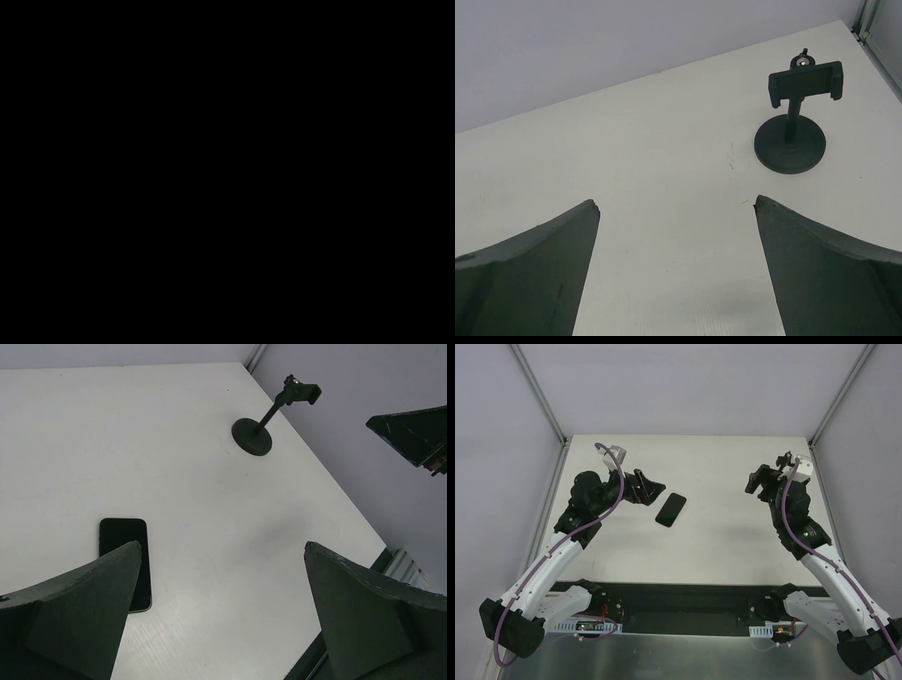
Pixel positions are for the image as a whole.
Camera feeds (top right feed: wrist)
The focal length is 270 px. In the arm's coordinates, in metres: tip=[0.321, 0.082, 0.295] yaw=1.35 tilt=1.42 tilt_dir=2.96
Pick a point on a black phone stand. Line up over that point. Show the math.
Black phone stand: at (791, 140)
Going straight down, the gripper lands at: (730, 281)
Gap right in the picture ≈ 0.119 m
Gap up in the picture ≈ 0.205 m
Picture right, in the arm's axes = (cos(yaw), sin(yaw)) = (cos(1.35), sin(1.35)) = (0.219, 0.976)
Picture up, in the arm's axes = (-sin(yaw), cos(yaw)) = (-0.976, 0.219)
Move = gap right × picture right + gap up × picture up = 0.119 × (0.219, 0.976) + 0.205 × (-0.976, 0.219) = (-0.174, 0.161) m
New position = tip + move = (0.321, 0.082) + (-0.174, 0.161) = (0.147, 0.243) m
Distance to move = √((-0.174)² + 0.161²) = 0.237 m
Lined up already (within 0.02 m)? 0.237 ≥ 0.02, so no
